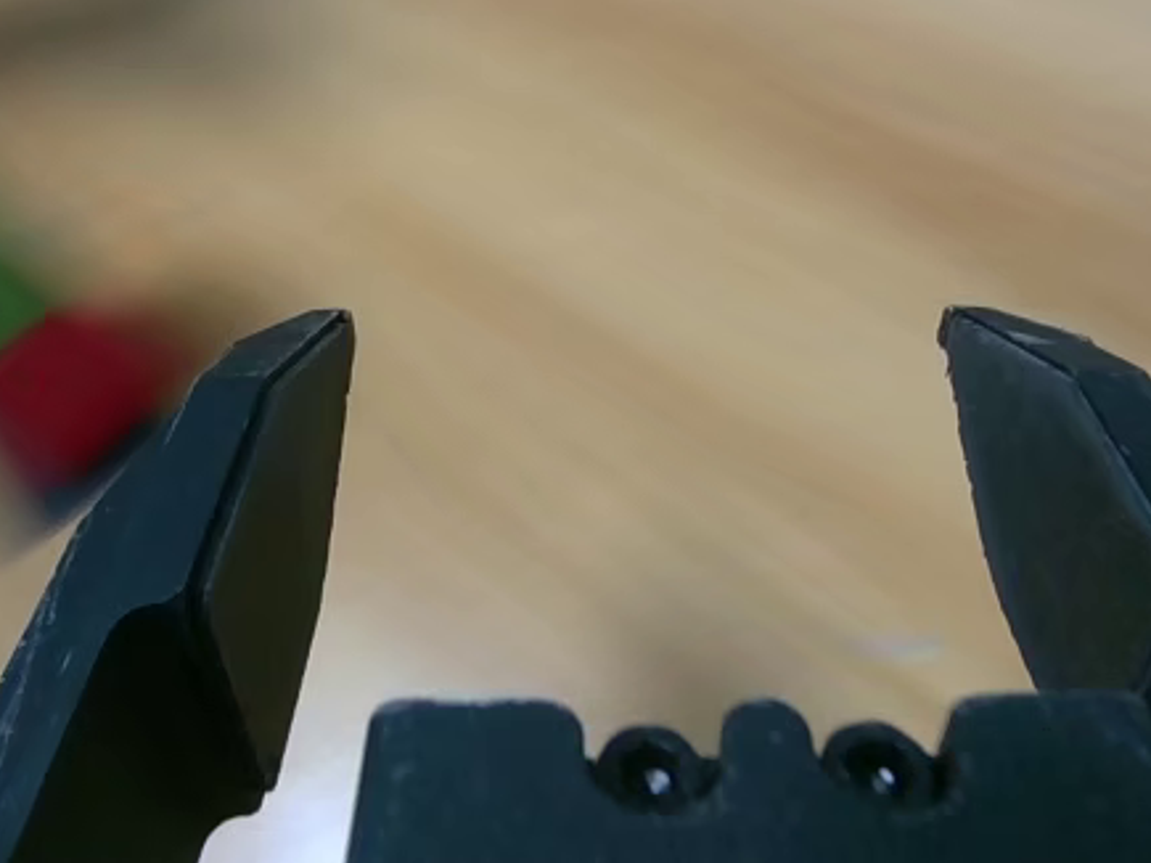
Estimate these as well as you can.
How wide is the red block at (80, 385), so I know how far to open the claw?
0.043 metres.
